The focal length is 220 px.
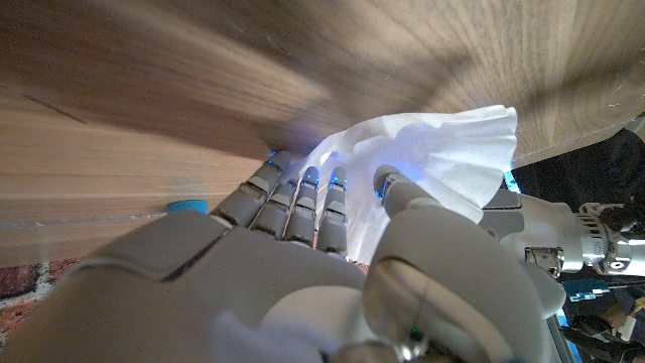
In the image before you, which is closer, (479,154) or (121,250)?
(121,250)

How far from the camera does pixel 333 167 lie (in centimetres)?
15.9

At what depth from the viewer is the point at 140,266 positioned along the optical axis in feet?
0.174

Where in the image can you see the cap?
(186, 206)

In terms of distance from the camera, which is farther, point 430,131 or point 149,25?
point 430,131

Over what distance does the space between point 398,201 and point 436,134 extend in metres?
0.082

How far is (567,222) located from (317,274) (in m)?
0.300

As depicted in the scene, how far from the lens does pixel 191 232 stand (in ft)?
0.212

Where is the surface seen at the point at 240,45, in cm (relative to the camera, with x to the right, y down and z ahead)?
(-3.0, -4.6, 7.8)

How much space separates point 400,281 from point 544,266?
9.93 inches

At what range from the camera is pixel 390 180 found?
0.365ft

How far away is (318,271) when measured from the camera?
64mm

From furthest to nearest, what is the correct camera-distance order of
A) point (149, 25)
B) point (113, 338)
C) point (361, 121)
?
point (361, 121), point (149, 25), point (113, 338)

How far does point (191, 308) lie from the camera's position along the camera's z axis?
5.1cm

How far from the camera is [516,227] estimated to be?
23.5 cm

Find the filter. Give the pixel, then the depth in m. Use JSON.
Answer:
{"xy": [442, 151], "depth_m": 0.162}

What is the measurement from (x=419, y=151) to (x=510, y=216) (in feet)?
0.525

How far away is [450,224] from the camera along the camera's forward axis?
6.4 cm

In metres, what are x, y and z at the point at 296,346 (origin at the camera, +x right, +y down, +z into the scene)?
(-0.007, 0.034, 0.053)
